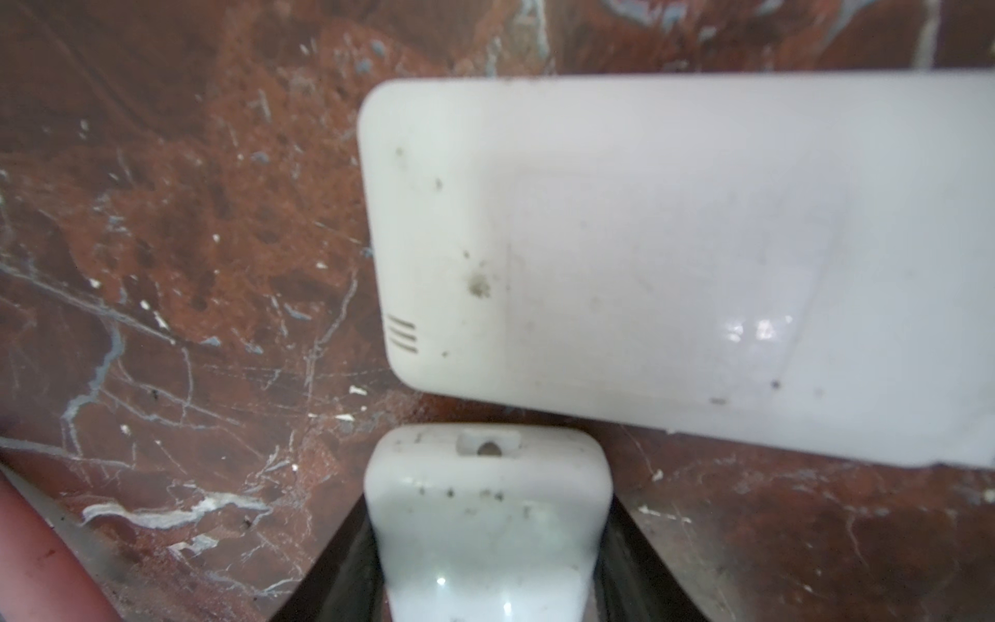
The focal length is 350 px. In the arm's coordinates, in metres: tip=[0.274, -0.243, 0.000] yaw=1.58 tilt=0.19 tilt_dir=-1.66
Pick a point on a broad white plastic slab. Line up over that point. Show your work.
Broad white plastic slab: at (495, 499)
Going straight down, the gripper lands at: (493, 511)
Gap right in the picture: about 0.002 m
Gap up in the picture: about 0.022 m
Picture right, in the arm's axes = (cos(yaw), sin(yaw)) = (cos(1.58), sin(1.58)) = (-0.009, 1.000)
Picture up, in the arm's axes = (-sin(yaw), cos(yaw)) = (-1.000, -0.009)
Move = gap right * picture right + gap up * picture up = 0.002 * (-0.009, 1.000) + 0.022 * (-1.000, -0.009) = (-0.022, 0.002) m
New position = tip + move = (0.274, -0.243) + (-0.022, 0.002) = (0.252, -0.241) m
Distance to move = sqrt((-0.022)^2 + 0.002^2) = 0.022 m
Lined up to begin with (within 0.02 m)? 0.022 >= 0.02, so no
